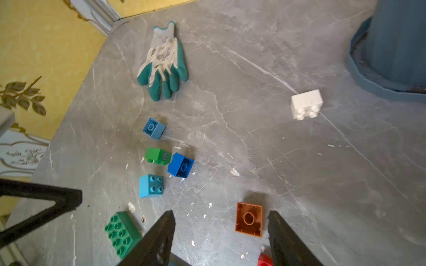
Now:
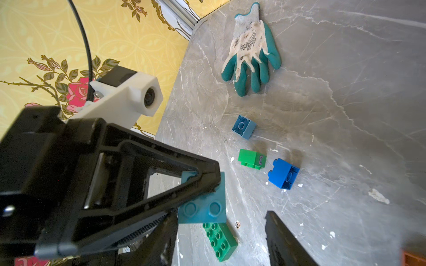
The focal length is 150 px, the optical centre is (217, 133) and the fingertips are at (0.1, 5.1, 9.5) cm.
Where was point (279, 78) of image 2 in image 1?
[186, 89]
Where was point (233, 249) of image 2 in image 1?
[136, 242]
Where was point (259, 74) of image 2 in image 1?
[169, 83]
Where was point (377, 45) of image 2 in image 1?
[241, 75]
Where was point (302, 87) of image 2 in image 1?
[200, 98]
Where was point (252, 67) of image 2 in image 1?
[164, 76]
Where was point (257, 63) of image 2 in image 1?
[168, 74]
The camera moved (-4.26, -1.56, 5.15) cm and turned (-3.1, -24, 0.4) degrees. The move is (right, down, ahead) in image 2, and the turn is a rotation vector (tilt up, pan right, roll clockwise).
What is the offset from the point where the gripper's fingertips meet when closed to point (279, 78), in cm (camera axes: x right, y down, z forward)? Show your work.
Same point in image 1: (186, 89)
Lens distortion: small
Corrected for the turn = (186, 89) rotated by (3.1, 24, -0.4) degrees = (249, 80)
Disparity in x = 249 - 279 = -30 px
Pixels from centre = 249 - 217 = 32 px
Depth = (focal length · move right - pixels from centre · move ahead) / disparity = (150 · (-4.26) - 32 · 5.15) / (-30) = (-639 - 164.8) / (-30) = -803.8 / (-30) = 26.8 cm
Right of the camera ≈ 11.0 cm
Down from the camera ≈ -9.2 cm
Offset = (right, down, depth) - fingertips = (11.0, -9.2, 26.8) - (0.1, 5.1, 9.5) = (10.9, -14.3, 17.3) cm
Between the fingers? no
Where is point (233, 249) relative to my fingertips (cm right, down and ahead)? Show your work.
Same point in image 1: (136, 242)
Lens distortion: small
Corrected for the turn = (136, 242) rotated by (3.1, 24, -0.4) degrees = (208, 219)
Disparity in y = 219 - 249 = -30 px
Pixels from centre = 219 - 133 = 86 px
Depth = (focal length · move down - pixels from centre · move ahead) / disparity = (150 · (-1.56) - 86 · 5.15) / (-30) = (-234 - 442.9) / (-30) = -676.9 / (-30) = 22.6 cm
Right of the camera ≈ 2.4 cm
Down from the camera ≈ 16.2 cm
Offset = (right, down, depth) - fingertips = (2.4, 16.2, 22.6) - (0.1, 5.1, 9.5) = (2.3, 11.1, 13.1) cm
Between the fingers? no
